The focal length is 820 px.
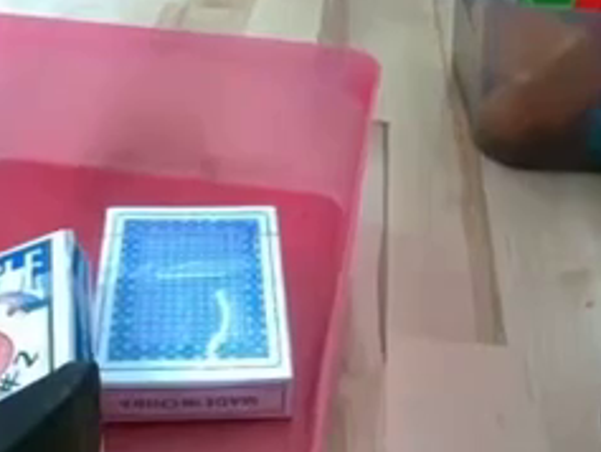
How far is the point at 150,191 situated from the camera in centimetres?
36.2

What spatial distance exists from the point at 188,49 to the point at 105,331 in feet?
0.431

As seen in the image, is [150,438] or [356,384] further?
[356,384]

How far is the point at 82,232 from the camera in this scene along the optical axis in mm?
338

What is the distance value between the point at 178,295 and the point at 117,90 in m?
0.116

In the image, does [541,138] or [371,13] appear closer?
[541,138]

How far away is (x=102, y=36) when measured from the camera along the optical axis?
0.342 m

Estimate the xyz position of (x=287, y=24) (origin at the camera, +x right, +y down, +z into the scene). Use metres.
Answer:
(-0.008, -0.125, 0.513)

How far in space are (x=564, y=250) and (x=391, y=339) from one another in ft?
0.307

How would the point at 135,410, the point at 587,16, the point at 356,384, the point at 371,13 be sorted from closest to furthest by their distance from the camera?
the point at 135,410, the point at 356,384, the point at 587,16, the point at 371,13

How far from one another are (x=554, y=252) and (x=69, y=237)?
0.194 meters

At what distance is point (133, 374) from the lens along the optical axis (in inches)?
9.88

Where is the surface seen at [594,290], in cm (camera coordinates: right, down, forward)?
(11.5, 2.5, 32.2)

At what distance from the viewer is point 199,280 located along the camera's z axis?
11.31 inches

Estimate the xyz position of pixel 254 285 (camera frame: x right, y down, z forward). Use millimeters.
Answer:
(-16, 21, 285)

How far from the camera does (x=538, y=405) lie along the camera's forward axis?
0.276 m

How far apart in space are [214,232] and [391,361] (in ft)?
0.266

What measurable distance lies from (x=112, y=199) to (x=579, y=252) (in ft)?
0.652

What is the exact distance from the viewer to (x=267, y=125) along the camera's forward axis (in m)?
0.355

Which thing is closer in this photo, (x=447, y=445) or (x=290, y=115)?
(x=447, y=445)

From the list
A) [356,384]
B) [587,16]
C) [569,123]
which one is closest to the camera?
[356,384]

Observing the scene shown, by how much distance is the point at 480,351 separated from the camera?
0.966 feet

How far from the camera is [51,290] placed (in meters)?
0.256
